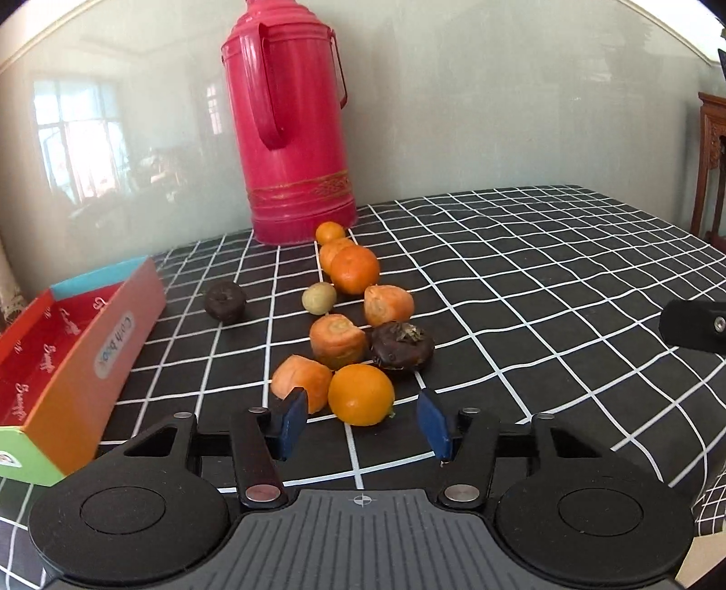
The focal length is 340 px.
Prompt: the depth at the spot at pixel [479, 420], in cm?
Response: 9.2

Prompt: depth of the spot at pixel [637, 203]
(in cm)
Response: 63.8

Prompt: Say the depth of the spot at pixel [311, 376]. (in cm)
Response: 17.3

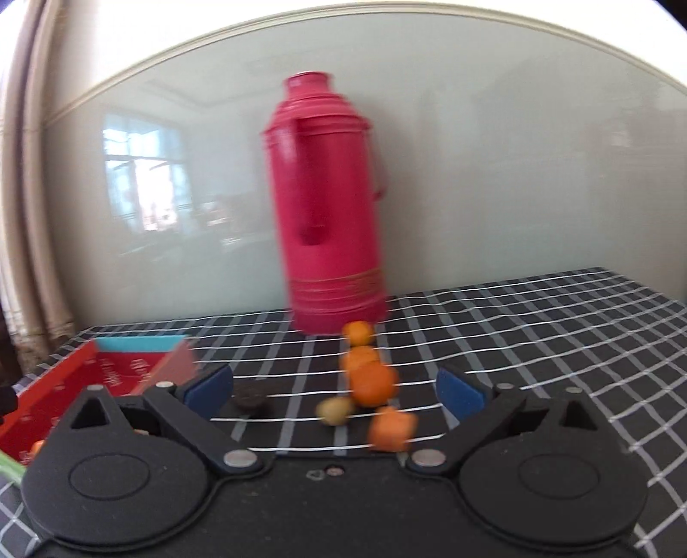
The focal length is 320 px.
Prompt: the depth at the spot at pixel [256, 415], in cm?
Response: 27.3

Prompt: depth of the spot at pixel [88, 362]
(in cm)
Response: 31.8

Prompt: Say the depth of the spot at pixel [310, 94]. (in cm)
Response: 35.0

